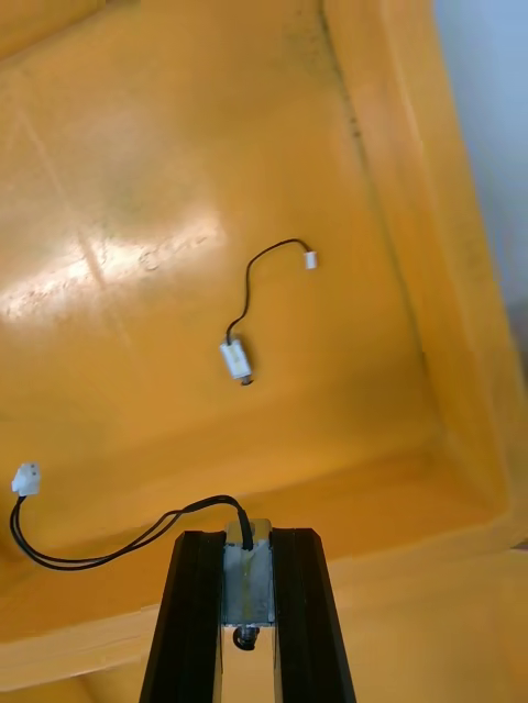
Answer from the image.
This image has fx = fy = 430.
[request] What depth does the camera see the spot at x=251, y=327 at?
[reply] The image puts the spot at x=251, y=327 at a depth of 23.8cm.
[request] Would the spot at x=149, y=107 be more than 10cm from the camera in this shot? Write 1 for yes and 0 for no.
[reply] 1
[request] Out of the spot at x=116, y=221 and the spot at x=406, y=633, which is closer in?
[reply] Of the spot at x=116, y=221 and the spot at x=406, y=633, the lower depth value goes to the spot at x=116, y=221.
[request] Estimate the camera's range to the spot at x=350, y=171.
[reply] The camera sees the spot at x=350, y=171 at a depth of 21.3cm.
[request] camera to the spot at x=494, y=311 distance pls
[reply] The z-distance from the camera to the spot at x=494, y=311 is 16.1cm.
